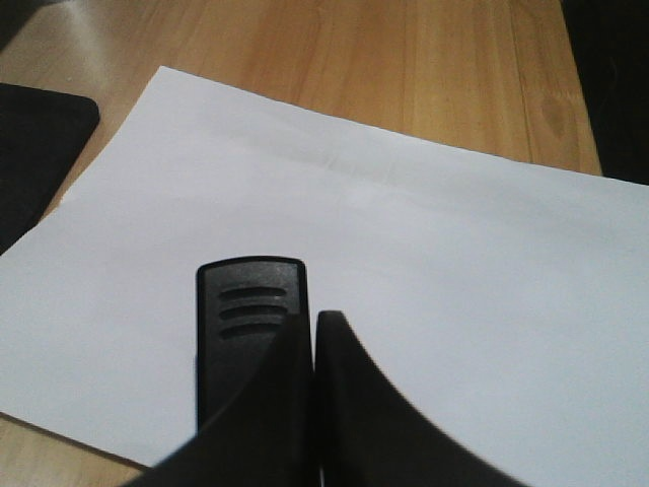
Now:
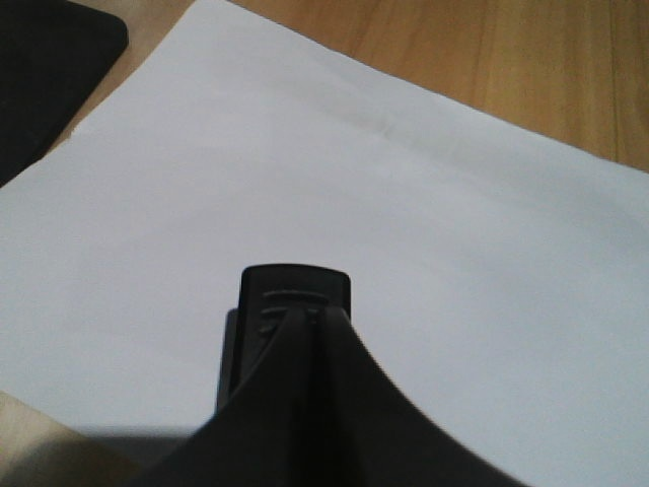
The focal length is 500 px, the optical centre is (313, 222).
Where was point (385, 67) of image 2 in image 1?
[325, 109]
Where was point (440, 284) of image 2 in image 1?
[389, 285]
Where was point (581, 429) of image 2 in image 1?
[521, 390]
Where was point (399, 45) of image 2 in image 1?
[334, 89]
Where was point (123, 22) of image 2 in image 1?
[93, 102]
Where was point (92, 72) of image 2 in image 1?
[71, 148]
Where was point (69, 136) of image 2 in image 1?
[58, 205]
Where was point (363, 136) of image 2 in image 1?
[311, 170]
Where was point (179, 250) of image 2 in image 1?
[162, 288]
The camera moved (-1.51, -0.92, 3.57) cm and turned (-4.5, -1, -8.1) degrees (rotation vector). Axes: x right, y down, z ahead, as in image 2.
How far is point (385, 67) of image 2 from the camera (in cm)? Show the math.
Same point in image 1: (325, 109)
Lens distortion: small
With the camera's turn undone = (325, 109) rotated by (4.5, 1, 8.1) degrees = (353, 70)
Shift in x = 353 − 385 = -32 px
Pixels from centre = 353 − 313 = 40 px
Depth = (focal length × move right − pixels from centre × move ahead) / shift = (500 × (-1.51) − 40 × 3.57) / (-32) = (-755 − 142.8) / (-32) = -897.8 / (-32) = 28.1 cm
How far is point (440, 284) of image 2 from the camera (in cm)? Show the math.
Same point in image 1: (389, 285)
Lens distortion: small
With the camera's turn undone = (389, 285) rotated by (4.5, 1, 8.1) degrees = (390, 256)
Shift in x = 390 − 440 = -50 px
Pixels from centre = 390 − 313 = 77 px
Depth = (focal length × move right − pixels from centre × move ahead) / shift = (500 × (-1.51) − 77 × 3.57) / (-50) = (-755 − 274.89) / (-50) = -1029.89 / (-50) = 20.6 cm
